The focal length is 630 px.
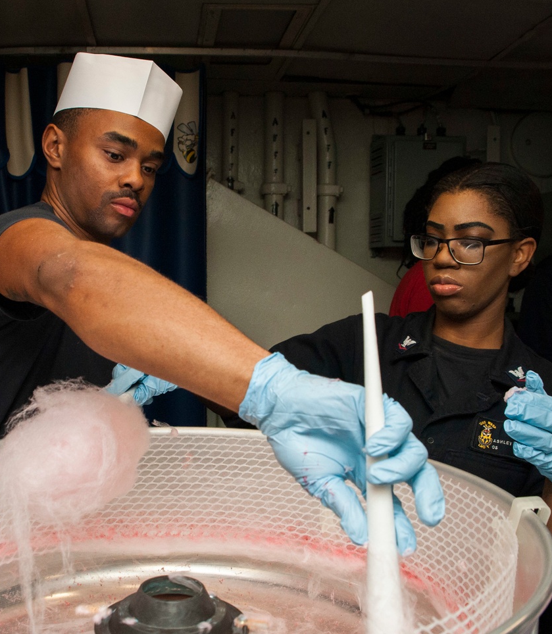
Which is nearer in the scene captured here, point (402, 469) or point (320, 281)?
point (402, 469)

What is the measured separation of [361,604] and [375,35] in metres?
2.38

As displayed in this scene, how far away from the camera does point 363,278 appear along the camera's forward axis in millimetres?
3002

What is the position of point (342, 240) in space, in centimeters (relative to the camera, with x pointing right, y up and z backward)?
(36, 42, -351)

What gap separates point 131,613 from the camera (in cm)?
66

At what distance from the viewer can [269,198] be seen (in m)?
3.34

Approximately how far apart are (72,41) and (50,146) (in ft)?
5.14

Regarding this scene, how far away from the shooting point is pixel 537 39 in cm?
263

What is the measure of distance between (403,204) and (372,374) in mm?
2795

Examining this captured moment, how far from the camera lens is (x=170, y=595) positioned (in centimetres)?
70

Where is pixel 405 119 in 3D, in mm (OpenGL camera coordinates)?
(703, 1072, -3493)

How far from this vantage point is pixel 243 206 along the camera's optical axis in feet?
9.77

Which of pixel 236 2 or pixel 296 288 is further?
pixel 296 288

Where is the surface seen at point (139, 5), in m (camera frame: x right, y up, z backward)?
(-0.49, 1.11, -2.29)

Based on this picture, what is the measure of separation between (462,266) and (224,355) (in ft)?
2.95

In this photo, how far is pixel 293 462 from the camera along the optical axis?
662 millimetres

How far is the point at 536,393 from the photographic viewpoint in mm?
1003

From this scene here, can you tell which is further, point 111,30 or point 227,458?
point 111,30

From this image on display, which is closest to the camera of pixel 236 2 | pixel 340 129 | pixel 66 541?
pixel 66 541

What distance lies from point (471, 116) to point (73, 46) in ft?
6.89

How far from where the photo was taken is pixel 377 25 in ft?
8.20

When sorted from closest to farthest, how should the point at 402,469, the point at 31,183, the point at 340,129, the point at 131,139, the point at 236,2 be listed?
the point at 402,469 → the point at 131,139 → the point at 236,2 → the point at 31,183 → the point at 340,129

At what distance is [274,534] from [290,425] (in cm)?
45
